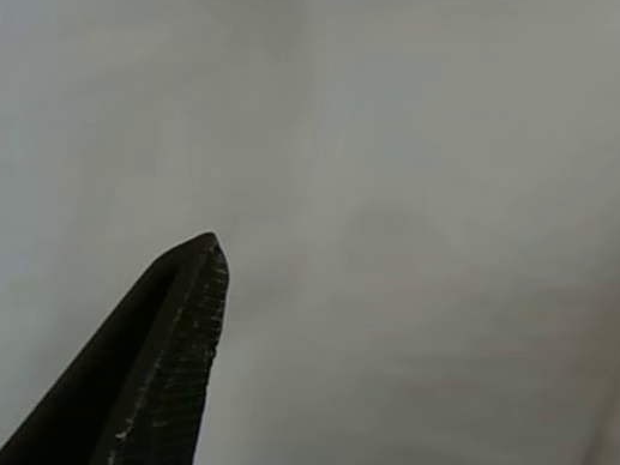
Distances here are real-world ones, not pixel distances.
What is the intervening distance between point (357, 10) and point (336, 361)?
7.0cm

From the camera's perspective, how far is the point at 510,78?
141mm

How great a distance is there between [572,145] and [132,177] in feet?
0.29

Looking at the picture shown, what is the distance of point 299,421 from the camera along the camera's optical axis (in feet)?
0.49

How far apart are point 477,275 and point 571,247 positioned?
1.8 centimetres

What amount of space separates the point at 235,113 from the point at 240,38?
1.5 cm

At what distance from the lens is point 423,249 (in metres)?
0.14

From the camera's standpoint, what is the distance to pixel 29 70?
0.547 feet

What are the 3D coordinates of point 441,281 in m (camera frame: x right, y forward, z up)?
(0.025, 0.139, -0.009)

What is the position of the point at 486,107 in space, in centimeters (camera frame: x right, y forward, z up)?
(3.3, 14.3, 2.4)

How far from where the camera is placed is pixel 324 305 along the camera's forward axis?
15.0 centimetres

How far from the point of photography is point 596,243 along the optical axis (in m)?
0.13

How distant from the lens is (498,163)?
139 mm

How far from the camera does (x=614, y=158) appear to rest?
130 mm

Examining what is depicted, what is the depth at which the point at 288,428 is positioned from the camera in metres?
0.15

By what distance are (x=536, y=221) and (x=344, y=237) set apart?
3.8cm

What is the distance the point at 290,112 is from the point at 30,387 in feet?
0.26

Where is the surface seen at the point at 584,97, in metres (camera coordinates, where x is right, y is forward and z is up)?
(0.050, 0.134, 0.025)
